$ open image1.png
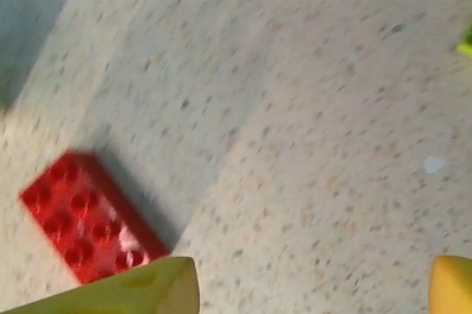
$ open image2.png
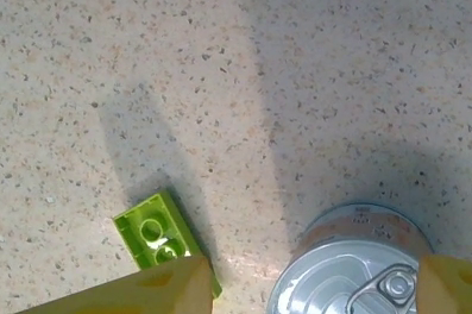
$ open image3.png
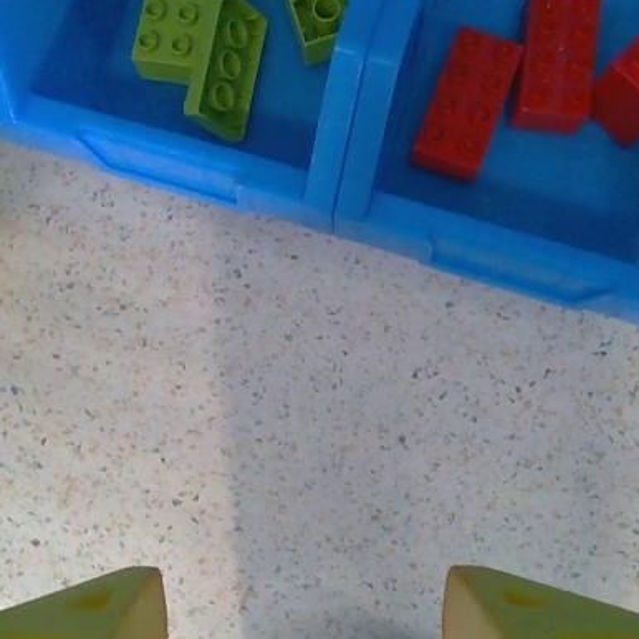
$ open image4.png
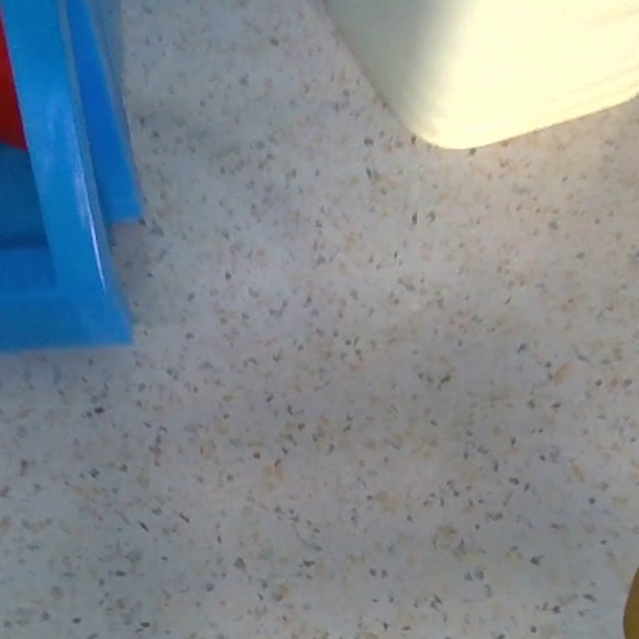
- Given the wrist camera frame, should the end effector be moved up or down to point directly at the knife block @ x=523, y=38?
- up
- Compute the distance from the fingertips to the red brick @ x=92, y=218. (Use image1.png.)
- 5.6 inches
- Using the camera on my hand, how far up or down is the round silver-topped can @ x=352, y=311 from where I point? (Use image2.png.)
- down by 3.2 inches
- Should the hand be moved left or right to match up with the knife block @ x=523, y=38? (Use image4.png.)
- right
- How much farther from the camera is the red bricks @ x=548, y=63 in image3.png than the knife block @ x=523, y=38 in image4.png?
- 3.1 inches
